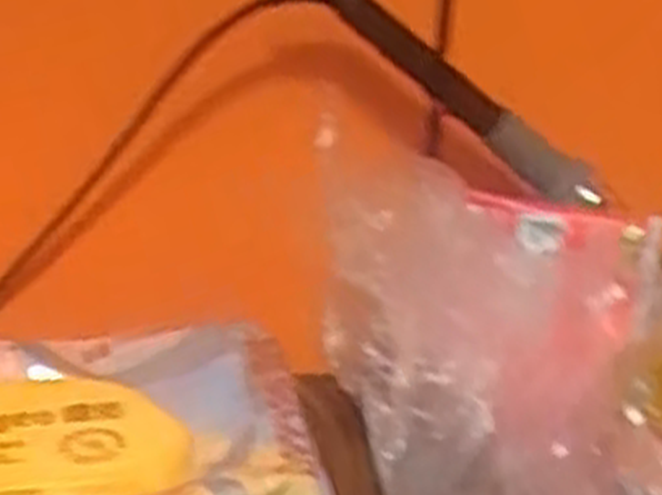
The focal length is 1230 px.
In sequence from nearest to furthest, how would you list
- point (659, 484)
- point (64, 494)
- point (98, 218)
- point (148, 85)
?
point (659, 484) → point (64, 494) → point (148, 85) → point (98, 218)

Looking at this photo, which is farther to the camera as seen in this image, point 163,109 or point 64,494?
point 163,109

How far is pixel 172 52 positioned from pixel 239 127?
9.2cm

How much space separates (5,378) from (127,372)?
0.153 ft

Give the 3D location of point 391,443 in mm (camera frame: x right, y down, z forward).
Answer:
(21, 68, 420)

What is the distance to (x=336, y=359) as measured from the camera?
46.0 cm

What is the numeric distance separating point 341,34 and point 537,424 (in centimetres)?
16.5

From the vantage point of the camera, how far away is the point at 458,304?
16.68 inches

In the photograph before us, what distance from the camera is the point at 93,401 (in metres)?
0.448

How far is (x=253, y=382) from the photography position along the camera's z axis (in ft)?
1.487

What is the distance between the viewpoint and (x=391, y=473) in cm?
42.2

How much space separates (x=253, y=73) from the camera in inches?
19.55

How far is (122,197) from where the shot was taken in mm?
518

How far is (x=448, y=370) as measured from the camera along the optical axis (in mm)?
419

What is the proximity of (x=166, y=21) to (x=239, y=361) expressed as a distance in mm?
130

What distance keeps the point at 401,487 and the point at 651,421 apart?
9.2 centimetres

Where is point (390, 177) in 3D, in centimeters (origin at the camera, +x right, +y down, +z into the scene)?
(2.0, -2.3, 41.4)

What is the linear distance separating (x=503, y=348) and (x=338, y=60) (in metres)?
0.142

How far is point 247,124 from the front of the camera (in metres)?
0.531

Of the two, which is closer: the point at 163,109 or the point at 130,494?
the point at 130,494

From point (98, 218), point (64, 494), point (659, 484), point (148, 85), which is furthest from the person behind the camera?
point (98, 218)

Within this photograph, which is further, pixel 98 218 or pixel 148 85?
pixel 98 218

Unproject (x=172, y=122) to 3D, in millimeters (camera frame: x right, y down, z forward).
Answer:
(-63, -50, 496)
